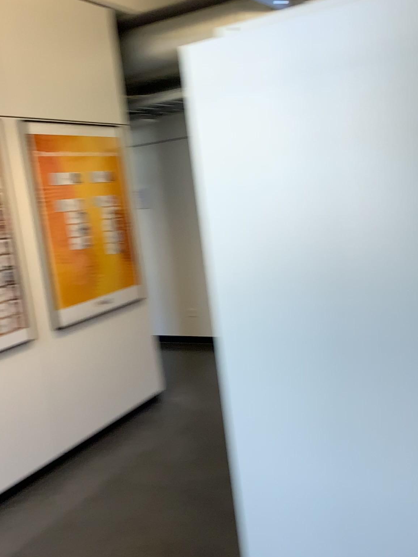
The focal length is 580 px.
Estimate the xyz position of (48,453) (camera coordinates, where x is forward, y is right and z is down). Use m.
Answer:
(3.53, -0.97, 1.05)

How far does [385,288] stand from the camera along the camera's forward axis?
108cm

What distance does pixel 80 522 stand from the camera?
117 inches

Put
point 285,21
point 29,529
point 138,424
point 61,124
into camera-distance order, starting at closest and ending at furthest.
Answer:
point 285,21
point 29,529
point 61,124
point 138,424

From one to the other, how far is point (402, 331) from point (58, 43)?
3283 mm

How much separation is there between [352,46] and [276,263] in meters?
0.43

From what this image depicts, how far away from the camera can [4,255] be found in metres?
3.22

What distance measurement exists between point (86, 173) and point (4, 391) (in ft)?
4.82

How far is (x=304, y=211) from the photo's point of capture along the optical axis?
1.12 m

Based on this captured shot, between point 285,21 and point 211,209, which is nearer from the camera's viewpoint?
point 285,21

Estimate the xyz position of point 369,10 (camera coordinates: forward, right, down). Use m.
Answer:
(1.01, 0.28, -0.47)

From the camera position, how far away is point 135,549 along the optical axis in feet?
8.83

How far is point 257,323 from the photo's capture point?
1.22 m

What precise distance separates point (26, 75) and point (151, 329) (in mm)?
1977

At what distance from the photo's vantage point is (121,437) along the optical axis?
3.91 m

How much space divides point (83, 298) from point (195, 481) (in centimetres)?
135

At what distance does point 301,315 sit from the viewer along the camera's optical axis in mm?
1169

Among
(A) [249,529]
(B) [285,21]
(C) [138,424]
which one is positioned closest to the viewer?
(B) [285,21]

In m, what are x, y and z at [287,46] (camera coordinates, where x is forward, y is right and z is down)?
(1.08, 0.15, -0.44)

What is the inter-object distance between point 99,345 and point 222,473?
121cm

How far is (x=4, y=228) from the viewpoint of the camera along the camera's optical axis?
3.22 meters

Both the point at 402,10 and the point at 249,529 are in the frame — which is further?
the point at 249,529

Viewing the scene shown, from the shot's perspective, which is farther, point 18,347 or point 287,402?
point 18,347
